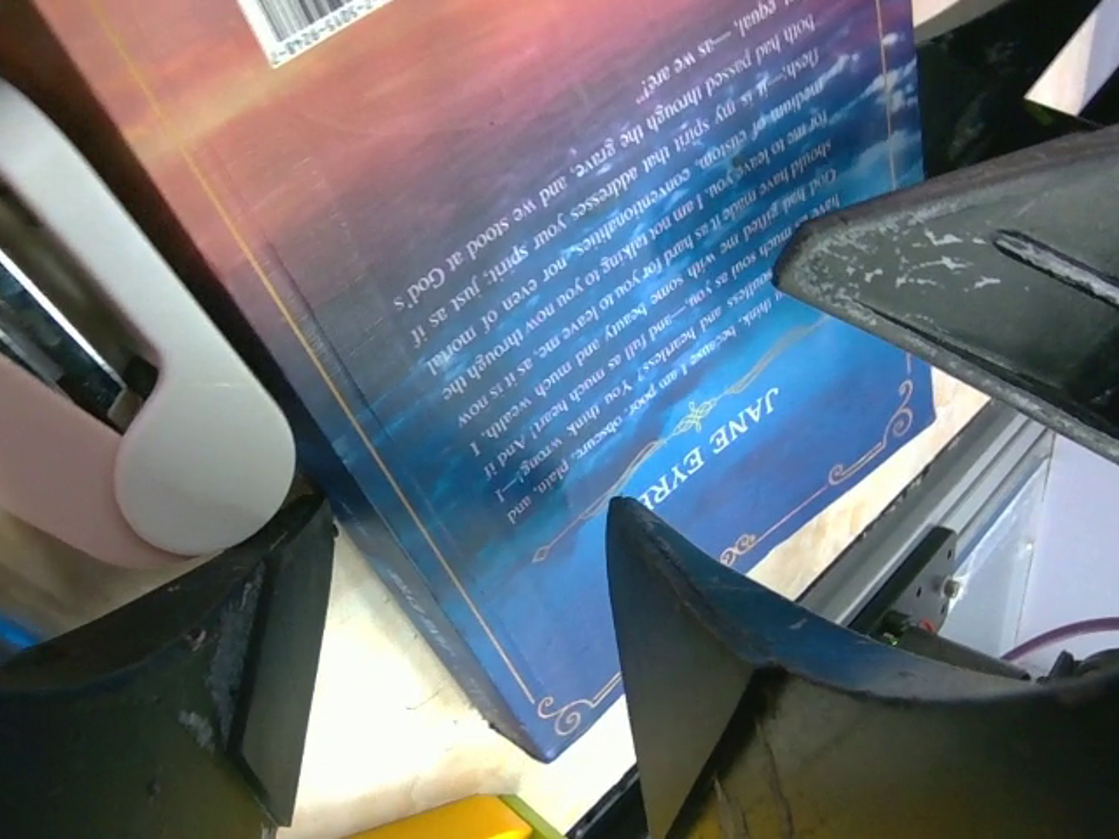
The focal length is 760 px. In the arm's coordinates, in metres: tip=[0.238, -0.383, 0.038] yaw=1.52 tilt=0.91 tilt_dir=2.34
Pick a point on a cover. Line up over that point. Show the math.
Cover: pixel (492, 187)
Spot straight below the gripper: (465, 517)
Offset right in the image ≈ -0.005 m (as if seen from straight overhead; perspective puts the point's pixel right of the landing spot)
Offset up in the image ≈ 0.062 m
Image right, in the arm's axes = (cos(yaw), sin(yaw)) = (cos(1.52), sin(1.52)) = (0.051, 0.999)
Image up, in the arm's axes = (-sin(yaw), cos(yaw)) = (-0.999, 0.051)
Move = offset right × image right + offset up × image up = -0.005 × (0.051, 0.999) + 0.062 × (-0.999, 0.051) = (-0.062, -0.002) m
Goal = tip + move = (0.238, -0.383) + (-0.062, -0.002) = (0.176, -0.385) m
Distance to move = √((-0.062)² + (-0.002)²) = 0.062 m
Lined up to begin with (within 0.02 m)? 0.062 ≥ 0.02, so no
